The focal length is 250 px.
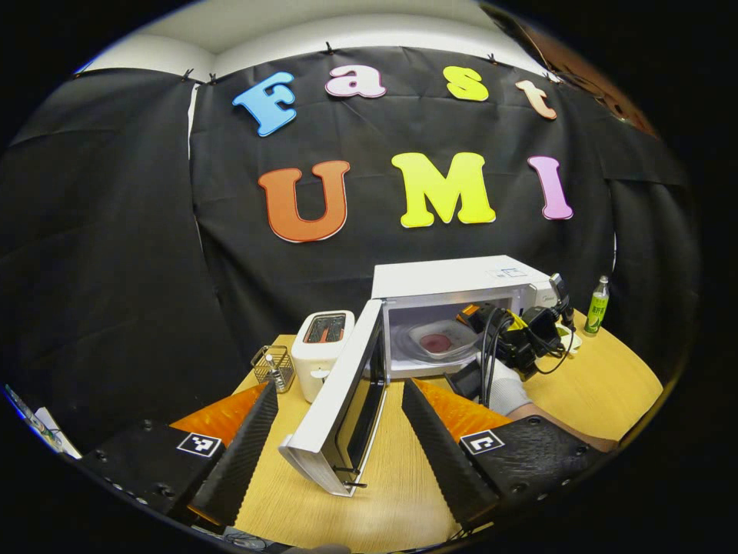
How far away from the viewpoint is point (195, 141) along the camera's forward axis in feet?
1.97

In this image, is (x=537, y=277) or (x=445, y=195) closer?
(x=537, y=277)

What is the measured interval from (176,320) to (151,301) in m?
0.12

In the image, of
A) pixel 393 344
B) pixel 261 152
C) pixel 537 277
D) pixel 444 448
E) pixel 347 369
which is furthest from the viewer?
pixel 261 152

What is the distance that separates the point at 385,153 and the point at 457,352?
710mm

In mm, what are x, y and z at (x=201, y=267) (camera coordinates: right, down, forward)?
(-566, -40, 691)

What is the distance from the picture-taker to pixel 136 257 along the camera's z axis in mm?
464

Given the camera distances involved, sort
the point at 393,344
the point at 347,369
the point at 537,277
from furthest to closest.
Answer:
the point at 393,344
the point at 537,277
the point at 347,369

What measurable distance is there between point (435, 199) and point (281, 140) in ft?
1.88

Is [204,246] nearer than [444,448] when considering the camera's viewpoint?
No

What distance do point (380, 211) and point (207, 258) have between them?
0.62 meters

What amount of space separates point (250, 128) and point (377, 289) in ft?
2.59

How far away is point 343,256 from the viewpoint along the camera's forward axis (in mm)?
782

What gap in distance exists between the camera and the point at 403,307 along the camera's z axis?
44.3cm

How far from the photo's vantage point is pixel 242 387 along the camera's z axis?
0.49 m

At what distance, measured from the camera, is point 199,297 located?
0.68 meters

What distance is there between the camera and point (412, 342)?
0.61 metres

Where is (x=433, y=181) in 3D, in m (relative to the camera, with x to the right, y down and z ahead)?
(0.221, -0.360, 0.750)

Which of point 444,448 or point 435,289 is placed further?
point 435,289

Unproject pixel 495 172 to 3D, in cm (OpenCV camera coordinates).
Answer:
(46.3, -42.2, 72.5)

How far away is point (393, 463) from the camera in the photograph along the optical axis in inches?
11.46

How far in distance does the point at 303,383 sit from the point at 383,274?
0.34 metres

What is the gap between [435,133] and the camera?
0.70 metres
